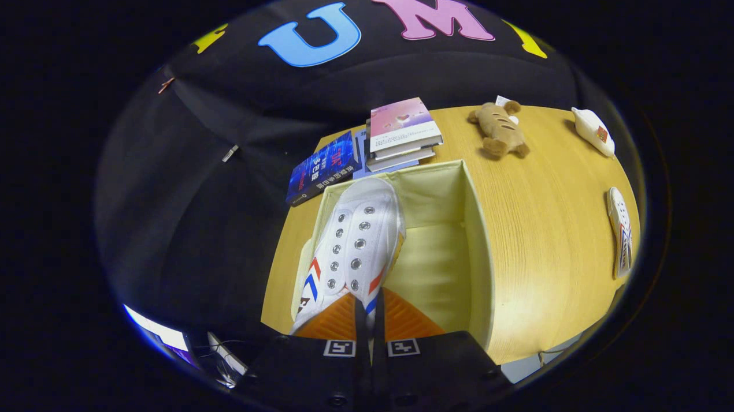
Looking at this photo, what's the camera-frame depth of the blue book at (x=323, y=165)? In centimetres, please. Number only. 51.9
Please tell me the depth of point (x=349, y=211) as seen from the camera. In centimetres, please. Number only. 17.4
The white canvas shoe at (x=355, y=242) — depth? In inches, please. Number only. 5.9
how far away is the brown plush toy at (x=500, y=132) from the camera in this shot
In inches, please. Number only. 12.6
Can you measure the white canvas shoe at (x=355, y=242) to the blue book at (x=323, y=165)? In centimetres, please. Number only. 42.0
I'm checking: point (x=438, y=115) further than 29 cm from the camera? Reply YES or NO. YES
